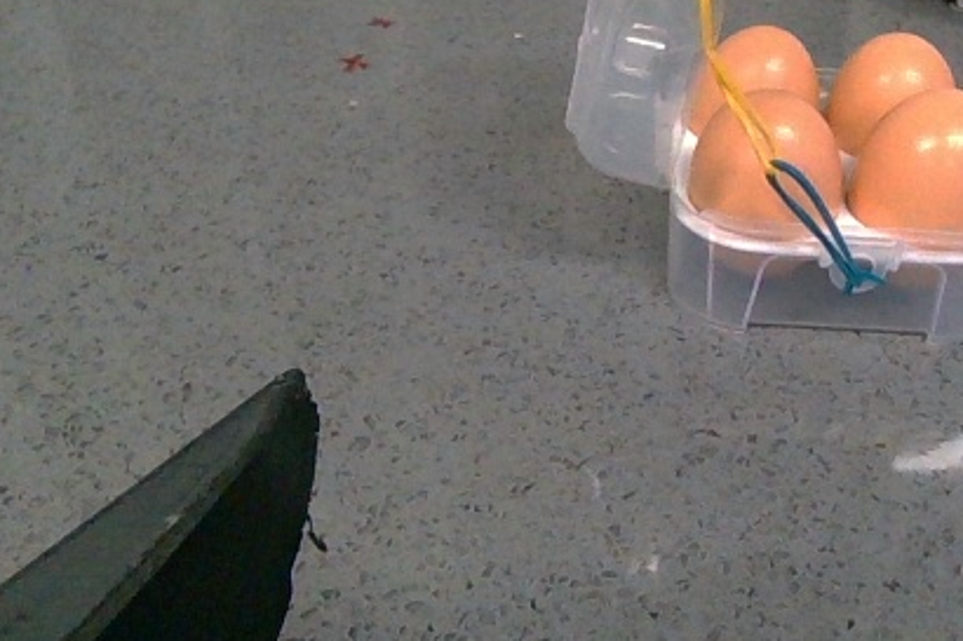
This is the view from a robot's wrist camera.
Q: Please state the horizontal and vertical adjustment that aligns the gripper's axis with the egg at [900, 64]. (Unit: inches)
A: Move 3.1 in right and 1.4 in down.
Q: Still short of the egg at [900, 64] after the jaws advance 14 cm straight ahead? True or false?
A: true
